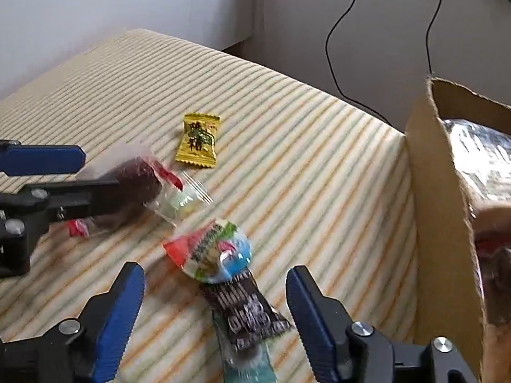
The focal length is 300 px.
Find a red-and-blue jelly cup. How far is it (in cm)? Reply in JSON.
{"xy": [214, 250], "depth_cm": 14.5}
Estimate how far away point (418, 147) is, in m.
0.178
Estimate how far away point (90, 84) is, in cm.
28.0
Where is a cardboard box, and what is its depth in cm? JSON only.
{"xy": [446, 238], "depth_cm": 11.5}
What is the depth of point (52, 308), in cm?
14.1
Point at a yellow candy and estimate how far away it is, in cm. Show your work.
Pixel: (197, 140)
Edges: (180, 139), (215, 142)
Apparent span = √((215 - 180)² + (142 - 139)²) = 35 px
True span ≈ 2.6 cm
Distance from the camera = focal length × true span / apparent span = 300 × 2.6 / 35 = 22.3 cm
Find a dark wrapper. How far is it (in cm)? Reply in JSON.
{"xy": [244, 314], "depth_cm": 12.8}
